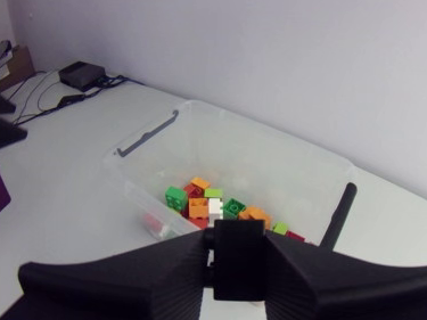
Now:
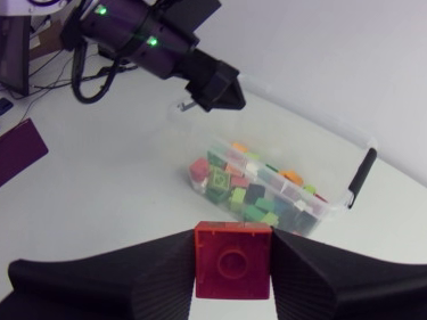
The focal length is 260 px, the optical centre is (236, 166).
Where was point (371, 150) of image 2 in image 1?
[350, 185]
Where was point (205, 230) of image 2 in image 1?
on the gripper
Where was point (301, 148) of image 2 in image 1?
[268, 180]
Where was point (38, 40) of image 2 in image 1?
[6, 70]
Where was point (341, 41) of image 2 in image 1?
[308, 41]
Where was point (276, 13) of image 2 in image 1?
[232, 17]
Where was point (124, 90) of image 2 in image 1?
[80, 125]
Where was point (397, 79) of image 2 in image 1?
[379, 77]
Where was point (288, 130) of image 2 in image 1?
[251, 160]
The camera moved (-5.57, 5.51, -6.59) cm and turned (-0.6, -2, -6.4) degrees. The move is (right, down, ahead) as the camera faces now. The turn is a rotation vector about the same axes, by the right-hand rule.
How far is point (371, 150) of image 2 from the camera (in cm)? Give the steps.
In image 1: (350, 185)
Lens distortion: too large to triangulate
Depth ≈ 32.6 cm
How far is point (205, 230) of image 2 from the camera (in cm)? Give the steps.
In image 1: it moves with the camera, so can't triangulate
Depth ≈ 10.2 cm
